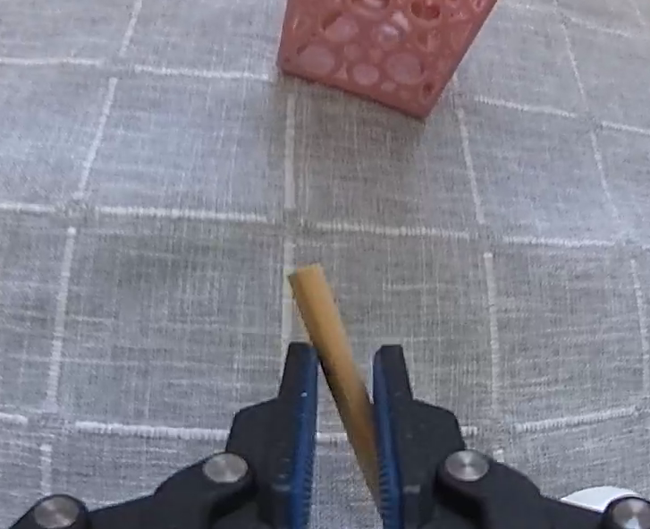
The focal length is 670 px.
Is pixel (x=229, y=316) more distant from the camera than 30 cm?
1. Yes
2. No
2
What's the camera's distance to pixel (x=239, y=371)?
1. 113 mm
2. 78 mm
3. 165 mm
3
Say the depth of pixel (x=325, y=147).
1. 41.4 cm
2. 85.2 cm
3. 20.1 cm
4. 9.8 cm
3
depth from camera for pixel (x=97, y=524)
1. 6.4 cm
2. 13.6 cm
1
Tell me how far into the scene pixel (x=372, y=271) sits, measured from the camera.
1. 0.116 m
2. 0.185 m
2
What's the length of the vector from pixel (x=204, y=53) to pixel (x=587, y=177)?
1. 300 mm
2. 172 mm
2
